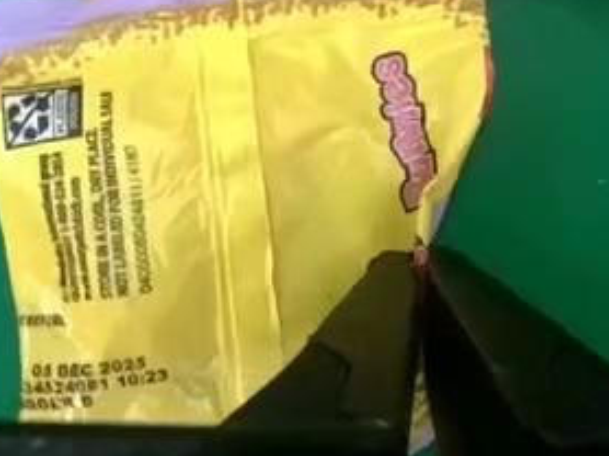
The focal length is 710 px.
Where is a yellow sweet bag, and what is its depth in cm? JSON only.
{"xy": [233, 117], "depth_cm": 9.9}
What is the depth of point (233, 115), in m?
0.099
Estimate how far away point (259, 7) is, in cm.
9.9
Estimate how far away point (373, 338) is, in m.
0.074
